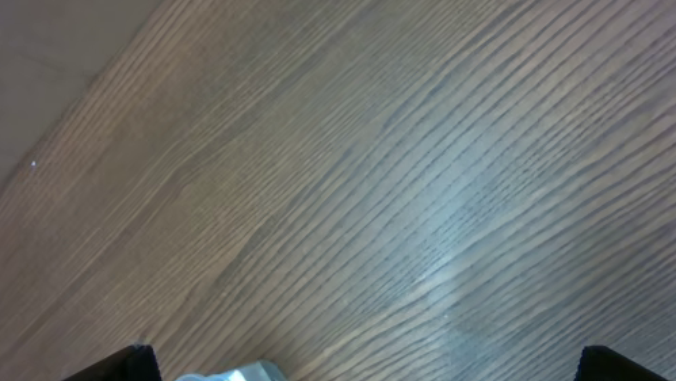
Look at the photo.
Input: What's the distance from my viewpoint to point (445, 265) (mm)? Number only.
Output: 329
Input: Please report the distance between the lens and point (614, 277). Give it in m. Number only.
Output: 0.285
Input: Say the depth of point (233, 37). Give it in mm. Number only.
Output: 423
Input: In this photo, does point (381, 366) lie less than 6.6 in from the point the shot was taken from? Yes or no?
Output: No
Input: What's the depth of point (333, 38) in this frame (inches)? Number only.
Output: 15.1
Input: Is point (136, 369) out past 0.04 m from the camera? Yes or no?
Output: Yes
